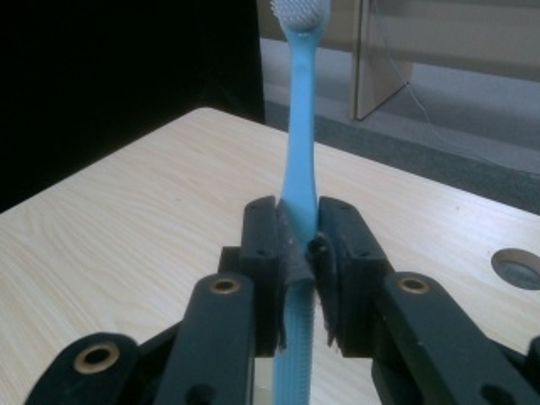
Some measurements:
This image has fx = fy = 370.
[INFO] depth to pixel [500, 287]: 0.330 meters
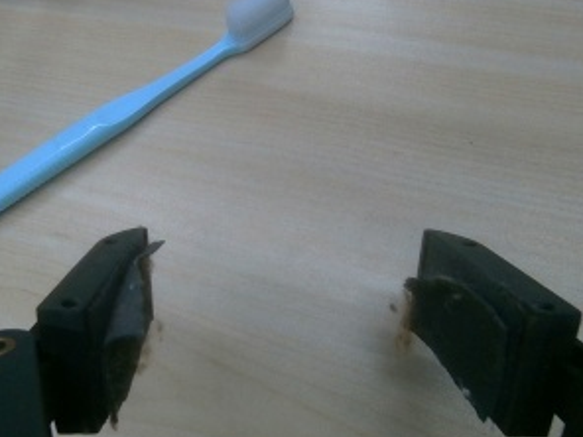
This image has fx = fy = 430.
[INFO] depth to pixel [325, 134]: 0.154 meters
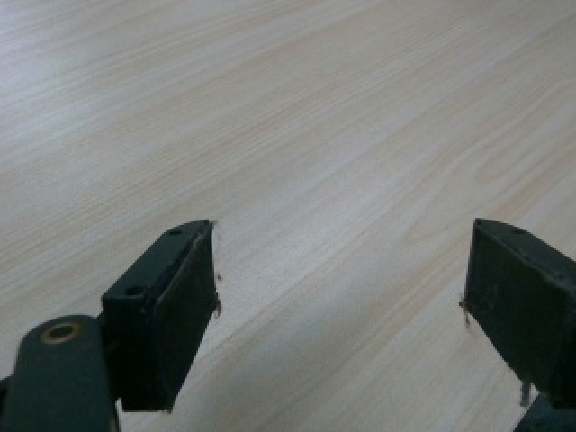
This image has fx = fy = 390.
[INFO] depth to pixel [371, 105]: 0.192 meters
